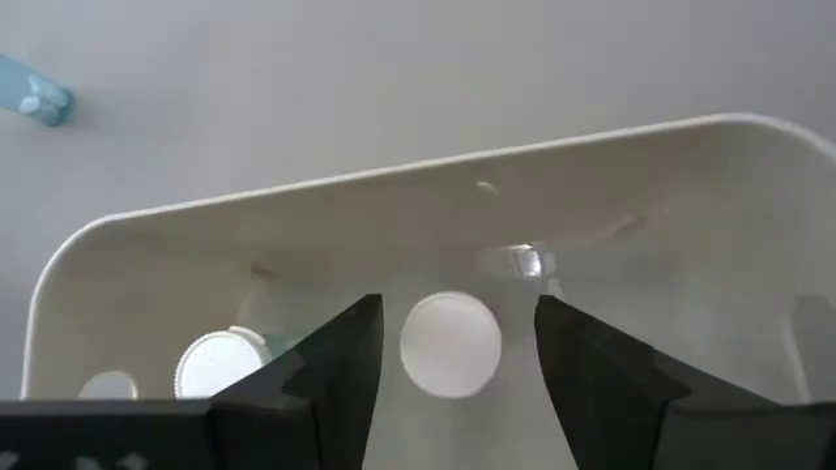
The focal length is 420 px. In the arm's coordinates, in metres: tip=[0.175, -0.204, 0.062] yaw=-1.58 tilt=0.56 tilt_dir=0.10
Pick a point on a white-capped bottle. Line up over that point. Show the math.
White-capped bottle: at (450, 345)
Going straight down, the gripper lands at: (460, 312)
Error right in the picture ≈ -0.003 m
Error up in the picture ≈ -0.008 m
Picture right, in the arm's axes = (cos(yaw), sin(yaw)) = (cos(-1.58), sin(-1.58)) = (-0.009, -1.000)
Picture up, in the arm's axes = (-sin(yaw), cos(yaw)) = (1.000, -0.009)
Move = error right · picture right + error up · picture up = -0.003 · (-0.009, -1.000) + (-0.008) · (1.000, -0.009) = (-0.008, 0.003) m
New position = tip + move = (0.175, -0.204) + (-0.008, 0.003) = (0.167, -0.201) m
Length of the move = √((-0.008)² + 0.003²) = 0.009 m
Already lined up (within 0.02 m)? 0.009 < 0.02, so yes
